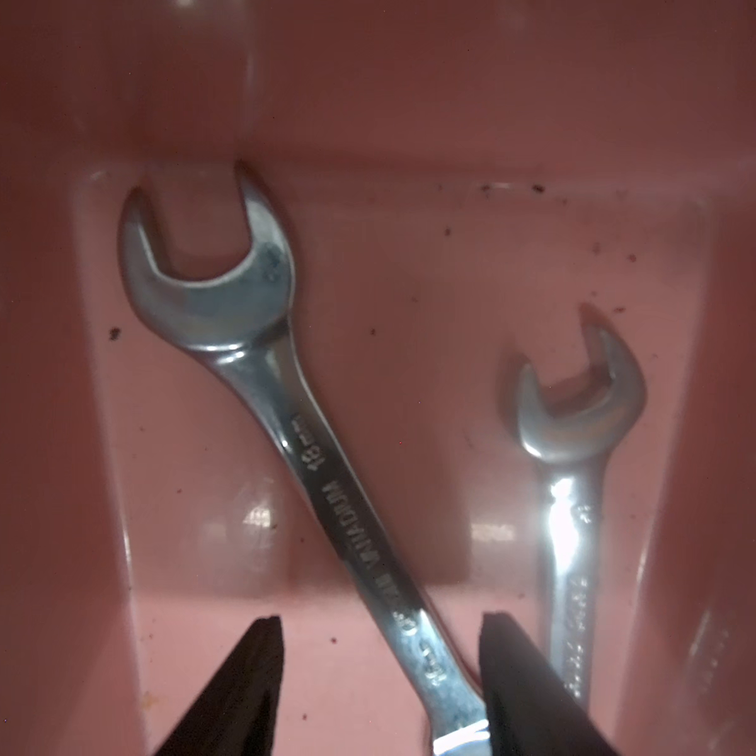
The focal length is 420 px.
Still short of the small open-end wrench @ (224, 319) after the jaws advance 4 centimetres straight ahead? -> No
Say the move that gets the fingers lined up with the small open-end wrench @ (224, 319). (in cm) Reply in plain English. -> Go 3.6 centimetres left and 5.8 centimetres up.
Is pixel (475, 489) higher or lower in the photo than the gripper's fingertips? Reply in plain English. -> In the photo, pixel (475, 489) appears higher than the gripper's fingertips.
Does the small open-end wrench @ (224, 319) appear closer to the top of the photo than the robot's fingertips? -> Yes.
